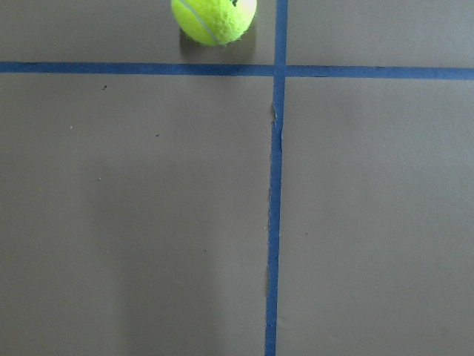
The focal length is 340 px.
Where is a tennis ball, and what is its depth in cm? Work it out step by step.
Location: (215, 22)
Edge pixels: (178, 22), (250, 22)
Size in pixels = 250 − 178 = 72 px
Actual size ≈ 5.7 cm
Distance = focal length × actual size / size in pixels = 340 × 5.7 / 72 = 26.9 cm
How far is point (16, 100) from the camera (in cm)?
31.9
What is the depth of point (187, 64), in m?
0.311
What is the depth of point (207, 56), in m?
0.310
